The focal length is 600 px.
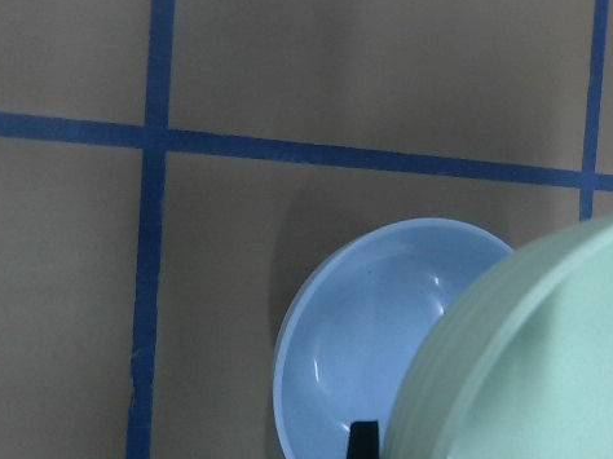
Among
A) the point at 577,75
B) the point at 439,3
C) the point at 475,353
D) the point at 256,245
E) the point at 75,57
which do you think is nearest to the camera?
the point at 475,353

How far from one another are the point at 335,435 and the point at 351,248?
9.7 centimetres

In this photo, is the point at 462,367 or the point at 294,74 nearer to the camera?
the point at 462,367

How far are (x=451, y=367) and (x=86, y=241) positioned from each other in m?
0.189

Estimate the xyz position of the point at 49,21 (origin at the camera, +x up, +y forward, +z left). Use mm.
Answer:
(85, 254, 105)

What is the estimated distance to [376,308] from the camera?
287mm

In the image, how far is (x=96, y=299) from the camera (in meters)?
0.264

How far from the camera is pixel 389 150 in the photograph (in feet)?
0.989

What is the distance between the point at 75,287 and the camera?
262mm

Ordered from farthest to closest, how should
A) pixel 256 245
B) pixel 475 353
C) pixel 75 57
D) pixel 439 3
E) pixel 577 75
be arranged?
pixel 577 75, pixel 439 3, pixel 256 245, pixel 75 57, pixel 475 353

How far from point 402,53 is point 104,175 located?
0.155m

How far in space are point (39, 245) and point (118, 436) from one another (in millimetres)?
91

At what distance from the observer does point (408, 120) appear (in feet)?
0.996

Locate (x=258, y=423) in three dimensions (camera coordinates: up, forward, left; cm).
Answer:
(-9.3, 28.8, 2.3)

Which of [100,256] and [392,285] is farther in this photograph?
[392,285]

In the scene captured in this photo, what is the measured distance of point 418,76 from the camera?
0.998 feet

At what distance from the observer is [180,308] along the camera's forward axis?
0.901 ft

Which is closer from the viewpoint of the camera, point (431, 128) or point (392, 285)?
point (392, 285)

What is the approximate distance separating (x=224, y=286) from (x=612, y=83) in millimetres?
250

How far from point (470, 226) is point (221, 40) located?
0.453 feet

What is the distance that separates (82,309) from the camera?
263mm

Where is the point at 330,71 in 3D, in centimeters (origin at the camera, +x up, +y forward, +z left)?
(7.6, 29.0, -1.2)

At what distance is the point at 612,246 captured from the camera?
14.7 cm
